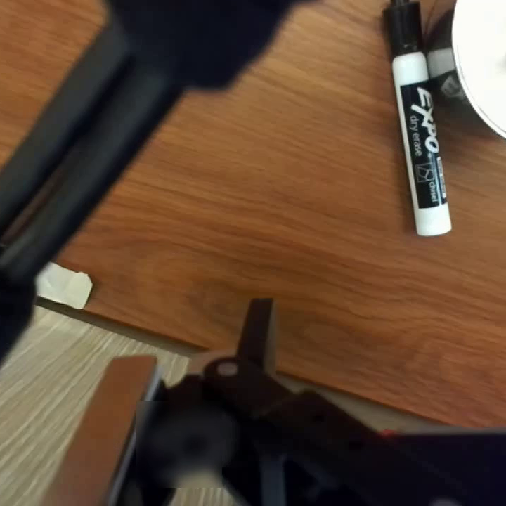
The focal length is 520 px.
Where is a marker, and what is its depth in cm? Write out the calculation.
Position in the image: (417, 123)
Edges: (398, 120), (432, 115)
Span in pixels = √((432 − 398)² + (120 − 115)²) = 34 px
True span ≈ 1.8 cm
Depth = focal length × true span / span in pixels = 520 × 1.8 / 34 = 27.5 cm
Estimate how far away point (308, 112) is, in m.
0.28
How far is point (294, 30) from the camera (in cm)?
27.1
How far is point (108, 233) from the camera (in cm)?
29.4
